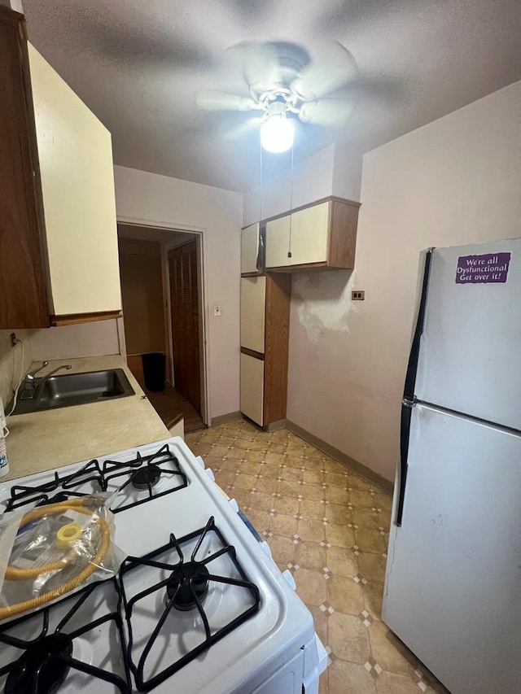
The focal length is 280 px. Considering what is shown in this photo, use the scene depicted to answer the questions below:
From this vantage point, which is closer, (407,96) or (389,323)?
(407,96)

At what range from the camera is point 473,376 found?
864 mm

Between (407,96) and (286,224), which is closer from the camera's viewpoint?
(407,96)

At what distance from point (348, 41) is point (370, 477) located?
2459 mm

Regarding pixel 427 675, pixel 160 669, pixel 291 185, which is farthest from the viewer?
pixel 291 185

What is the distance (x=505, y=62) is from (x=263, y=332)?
2045mm

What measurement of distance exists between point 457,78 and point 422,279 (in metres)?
1.04

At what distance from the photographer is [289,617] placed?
49cm

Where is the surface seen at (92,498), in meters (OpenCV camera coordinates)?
(-0.41, 0.37, 0.69)

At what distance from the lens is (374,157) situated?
1883 mm

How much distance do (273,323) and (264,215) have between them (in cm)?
96

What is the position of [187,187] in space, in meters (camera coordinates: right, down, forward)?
(-0.64, -1.41, 2.46)

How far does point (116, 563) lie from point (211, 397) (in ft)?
7.83

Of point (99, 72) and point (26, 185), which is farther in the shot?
point (99, 72)

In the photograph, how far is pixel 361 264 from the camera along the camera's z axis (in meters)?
2.02

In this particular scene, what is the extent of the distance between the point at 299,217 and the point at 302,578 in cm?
225

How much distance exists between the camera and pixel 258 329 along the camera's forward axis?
268 centimetres

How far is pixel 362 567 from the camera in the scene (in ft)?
4.90

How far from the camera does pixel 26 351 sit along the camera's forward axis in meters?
1.78

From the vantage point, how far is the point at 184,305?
3.38 metres

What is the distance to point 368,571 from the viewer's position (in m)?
1.47

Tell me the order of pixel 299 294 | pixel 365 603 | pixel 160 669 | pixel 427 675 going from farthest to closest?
pixel 299 294 → pixel 365 603 → pixel 427 675 → pixel 160 669

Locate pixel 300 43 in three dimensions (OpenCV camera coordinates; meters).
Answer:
(0.15, -1.12, 1.03)
